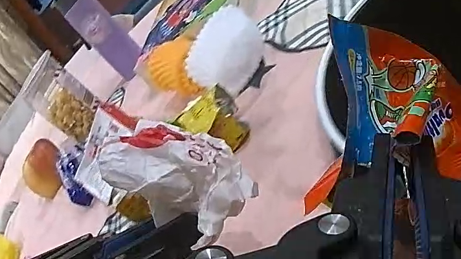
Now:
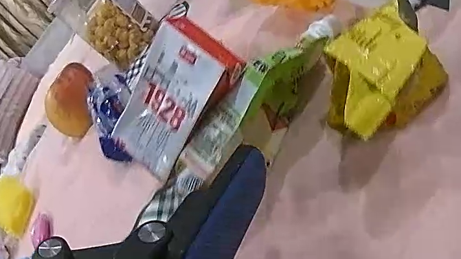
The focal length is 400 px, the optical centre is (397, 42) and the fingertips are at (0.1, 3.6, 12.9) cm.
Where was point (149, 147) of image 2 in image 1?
[97, 185]
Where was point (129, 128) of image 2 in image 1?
[85, 174]
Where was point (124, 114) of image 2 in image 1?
[80, 167]
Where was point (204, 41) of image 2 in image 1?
[123, 118]
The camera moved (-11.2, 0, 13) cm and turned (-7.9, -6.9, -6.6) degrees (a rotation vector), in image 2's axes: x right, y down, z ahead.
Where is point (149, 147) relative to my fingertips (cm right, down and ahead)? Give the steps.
In image 1: (97, 185)
Lens distortion: too large to triangulate
Estimated depth ≈ 19.0 cm
Right of the camera ≈ -14.1 cm
Down from the camera ≈ 5.9 cm
Offset = (right, down, depth) - fingertips = (-14.1, 5.9, 19.0) - (0.1, 3.6, 12.9) = (-14.2, 2.3, 6.1) cm
If I closed now, would that point be between the fingertips? no
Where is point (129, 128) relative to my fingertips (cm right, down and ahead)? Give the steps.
In image 1: (85, 174)
Lens distortion: too large to triangulate
Estimated depth ≈ 19.0 cm
Right of the camera ≈ -15.6 cm
Down from the camera ≈ 5.0 cm
Offset = (right, down, depth) - fingertips = (-15.6, 5.0, 19.0) - (0.1, 3.6, 12.9) = (-15.7, 1.4, 6.1) cm
If I closed now, would that point be between the fingertips? no
